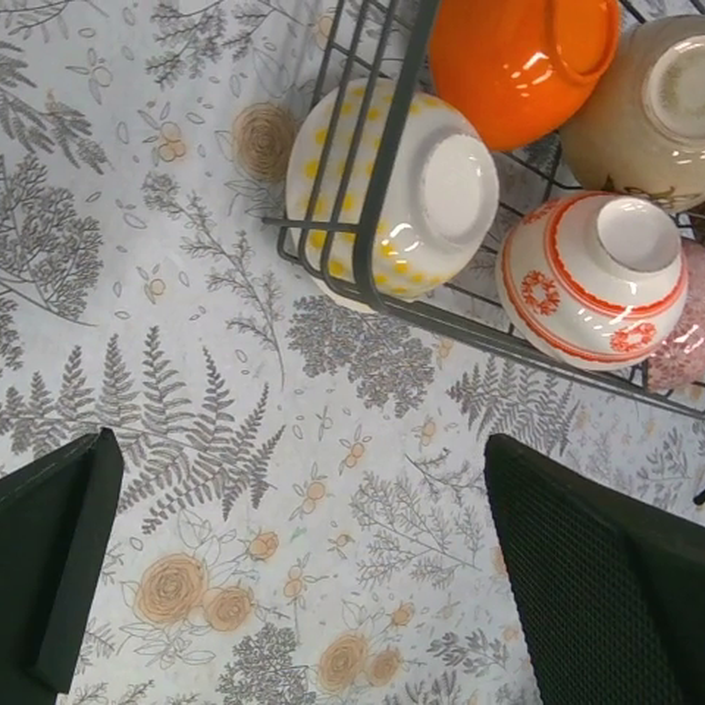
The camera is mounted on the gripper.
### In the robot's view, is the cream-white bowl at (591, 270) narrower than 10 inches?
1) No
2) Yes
2) Yes

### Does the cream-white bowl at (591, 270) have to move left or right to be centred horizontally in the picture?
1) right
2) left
2) left

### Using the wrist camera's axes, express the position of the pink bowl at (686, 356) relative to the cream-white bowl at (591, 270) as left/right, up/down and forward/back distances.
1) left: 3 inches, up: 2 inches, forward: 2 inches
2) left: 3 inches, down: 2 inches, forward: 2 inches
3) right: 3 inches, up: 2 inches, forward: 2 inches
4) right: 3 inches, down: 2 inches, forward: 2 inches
4) right: 3 inches, down: 2 inches, forward: 2 inches

